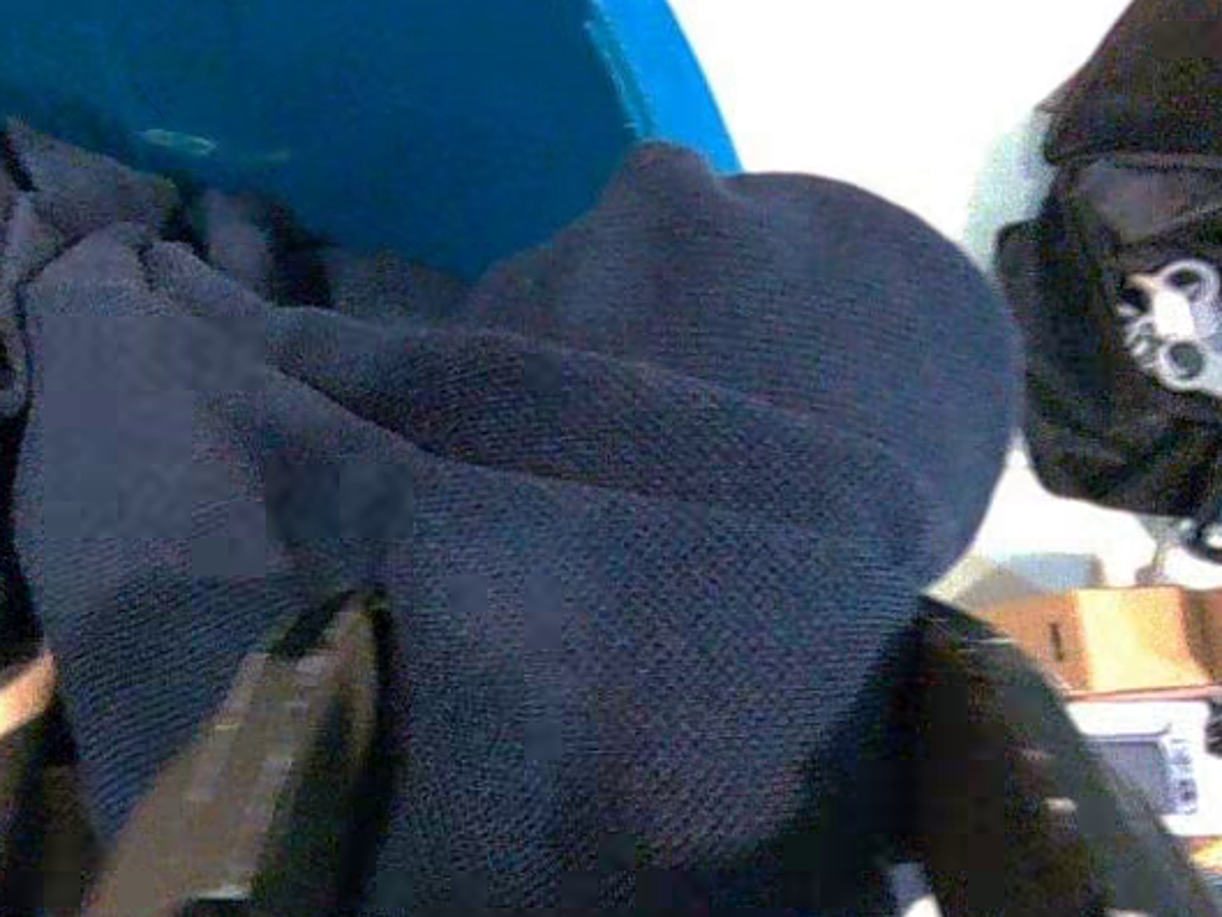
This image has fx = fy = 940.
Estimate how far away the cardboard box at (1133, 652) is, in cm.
82.9
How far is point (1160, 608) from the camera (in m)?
0.801
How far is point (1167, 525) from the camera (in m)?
0.949
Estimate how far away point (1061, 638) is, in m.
0.808
